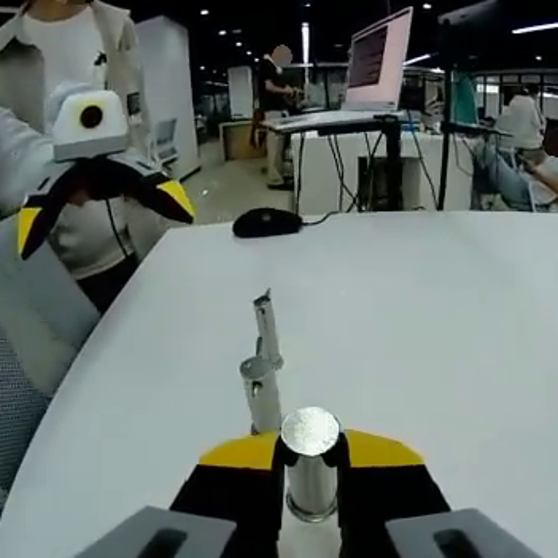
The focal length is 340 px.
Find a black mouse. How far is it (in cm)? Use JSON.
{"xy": [263, 221], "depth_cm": 51.0}
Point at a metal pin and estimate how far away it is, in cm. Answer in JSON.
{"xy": [312, 430], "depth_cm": 10.7}
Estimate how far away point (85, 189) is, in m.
0.285
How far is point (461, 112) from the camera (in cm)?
140.9
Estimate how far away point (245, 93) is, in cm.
477.5
